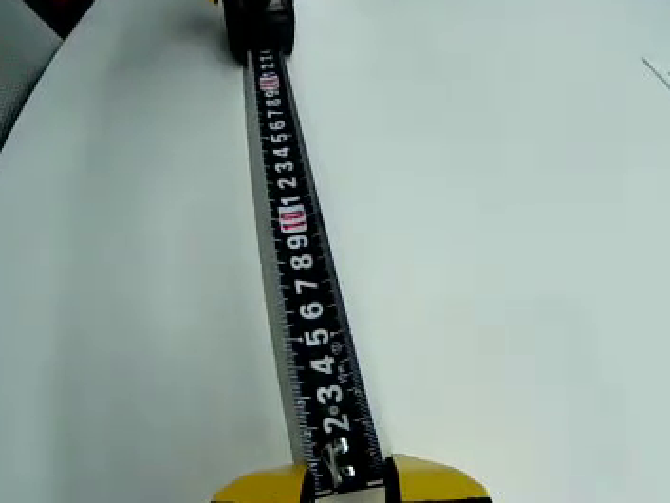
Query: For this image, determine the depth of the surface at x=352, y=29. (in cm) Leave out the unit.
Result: 26.8
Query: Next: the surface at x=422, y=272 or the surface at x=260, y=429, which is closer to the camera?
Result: surface at x=260, y=429
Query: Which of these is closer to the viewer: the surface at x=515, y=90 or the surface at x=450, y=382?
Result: surface at x=450, y=382
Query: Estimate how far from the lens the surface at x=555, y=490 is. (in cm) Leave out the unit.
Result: 11.3
